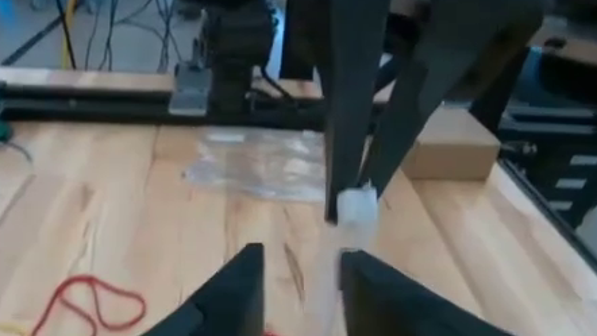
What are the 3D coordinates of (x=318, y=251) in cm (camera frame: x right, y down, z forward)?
(1.8, 8.1, 42.1)

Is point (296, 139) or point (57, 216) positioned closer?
point (57, 216)

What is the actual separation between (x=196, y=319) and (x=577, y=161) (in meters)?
0.777

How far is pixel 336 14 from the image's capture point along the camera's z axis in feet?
0.442

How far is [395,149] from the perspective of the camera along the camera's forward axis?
132mm

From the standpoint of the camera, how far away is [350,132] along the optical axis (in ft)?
0.430

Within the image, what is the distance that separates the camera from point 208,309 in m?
0.068

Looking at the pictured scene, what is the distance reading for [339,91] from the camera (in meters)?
0.133

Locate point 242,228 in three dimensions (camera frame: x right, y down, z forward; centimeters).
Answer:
(-5.7, 6.1, 43.5)

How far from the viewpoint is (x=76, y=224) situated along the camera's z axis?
406mm

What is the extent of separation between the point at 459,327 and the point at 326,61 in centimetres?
9.8

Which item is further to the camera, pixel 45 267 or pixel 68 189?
pixel 68 189

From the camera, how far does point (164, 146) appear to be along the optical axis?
1.790ft

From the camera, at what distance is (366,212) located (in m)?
0.127

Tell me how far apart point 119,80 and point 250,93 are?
224 mm

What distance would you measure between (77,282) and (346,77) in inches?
12.52

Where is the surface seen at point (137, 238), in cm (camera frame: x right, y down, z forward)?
(-15.4, 6.7, 40.3)

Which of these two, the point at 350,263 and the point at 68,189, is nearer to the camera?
the point at 350,263

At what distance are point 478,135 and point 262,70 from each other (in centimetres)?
28.7

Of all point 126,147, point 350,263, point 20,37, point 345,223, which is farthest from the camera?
point 20,37

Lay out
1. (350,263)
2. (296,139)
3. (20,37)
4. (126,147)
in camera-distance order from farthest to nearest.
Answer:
(20,37) > (296,139) > (126,147) > (350,263)

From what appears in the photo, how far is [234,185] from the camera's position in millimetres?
494

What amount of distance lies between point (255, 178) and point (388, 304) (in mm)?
443
